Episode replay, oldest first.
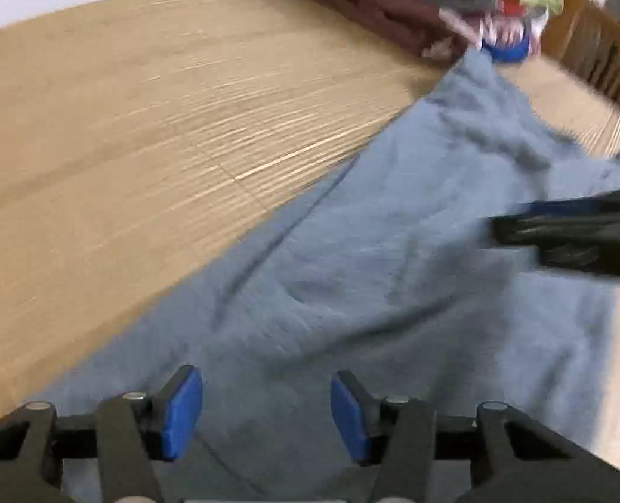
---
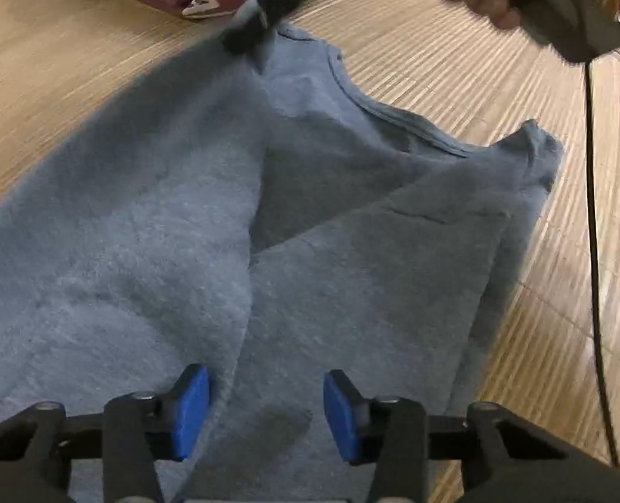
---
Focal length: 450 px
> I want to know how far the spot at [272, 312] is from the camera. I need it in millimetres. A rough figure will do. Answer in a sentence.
Relative to the camera, the spot at [272, 312] sits at a depth of 194 mm.
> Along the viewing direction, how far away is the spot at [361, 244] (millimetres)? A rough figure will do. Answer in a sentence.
The camera sees the spot at [361, 244] at a depth of 218 mm.
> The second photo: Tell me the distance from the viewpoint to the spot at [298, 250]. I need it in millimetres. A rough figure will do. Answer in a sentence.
The camera sees the spot at [298, 250] at a depth of 212 mm.
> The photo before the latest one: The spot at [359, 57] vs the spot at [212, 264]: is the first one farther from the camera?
yes
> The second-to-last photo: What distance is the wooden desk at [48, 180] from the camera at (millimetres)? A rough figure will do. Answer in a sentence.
The z-distance from the camera to the wooden desk at [48, 180] is 264 mm.
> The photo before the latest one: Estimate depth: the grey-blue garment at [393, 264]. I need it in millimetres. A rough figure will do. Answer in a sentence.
The grey-blue garment at [393, 264] sits 272 mm from the camera.
